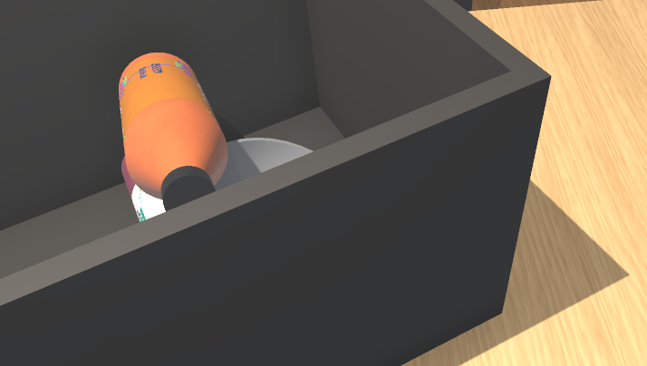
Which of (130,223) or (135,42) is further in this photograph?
(130,223)

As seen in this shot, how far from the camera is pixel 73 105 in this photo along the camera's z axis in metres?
0.52

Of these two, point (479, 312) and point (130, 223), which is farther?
point (130, 223)

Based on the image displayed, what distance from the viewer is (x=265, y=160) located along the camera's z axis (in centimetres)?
51.4

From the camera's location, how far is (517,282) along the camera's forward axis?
48.3 cm

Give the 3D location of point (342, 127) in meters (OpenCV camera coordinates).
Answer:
(0.019, -0.054, 0.601)

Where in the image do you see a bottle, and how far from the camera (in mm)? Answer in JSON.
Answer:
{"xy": [169, 130], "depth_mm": 380}

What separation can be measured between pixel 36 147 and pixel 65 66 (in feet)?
0.27

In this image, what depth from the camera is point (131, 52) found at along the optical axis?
0.52 meters

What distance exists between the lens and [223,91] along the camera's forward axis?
580 mm

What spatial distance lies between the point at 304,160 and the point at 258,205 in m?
0.03

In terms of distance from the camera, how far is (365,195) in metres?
0.30

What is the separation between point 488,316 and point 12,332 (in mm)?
324

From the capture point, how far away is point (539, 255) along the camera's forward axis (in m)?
0.50

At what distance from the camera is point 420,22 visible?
37.9cm

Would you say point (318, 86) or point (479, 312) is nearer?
point (479, 312)

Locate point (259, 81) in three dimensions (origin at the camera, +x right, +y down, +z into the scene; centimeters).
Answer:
(-6.0, -9.6, 59.1)

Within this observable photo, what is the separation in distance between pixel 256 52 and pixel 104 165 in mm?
174
